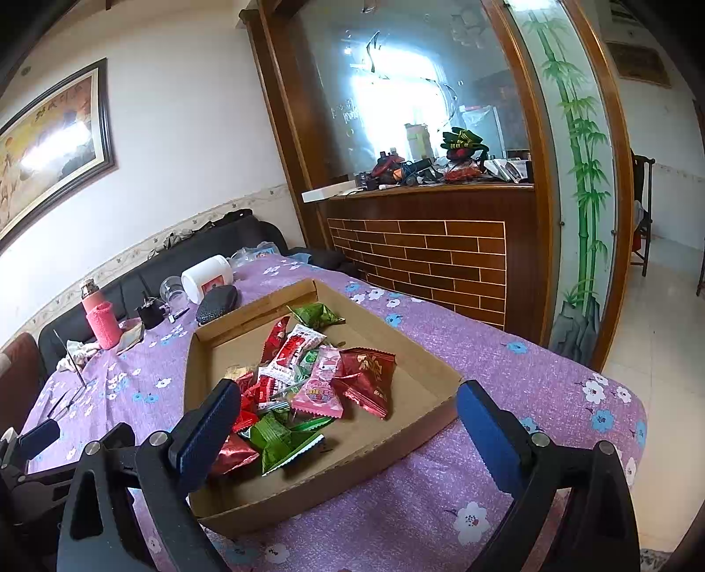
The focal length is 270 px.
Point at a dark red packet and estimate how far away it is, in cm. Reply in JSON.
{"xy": [363, 376], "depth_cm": 21.2}
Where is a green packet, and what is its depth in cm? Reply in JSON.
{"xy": [280, 445], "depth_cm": 16.7}
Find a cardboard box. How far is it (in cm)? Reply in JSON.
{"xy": [429, 380], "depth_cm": 21.3}
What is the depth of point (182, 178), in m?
1.40
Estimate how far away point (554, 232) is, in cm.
58.8
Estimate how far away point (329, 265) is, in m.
1.31
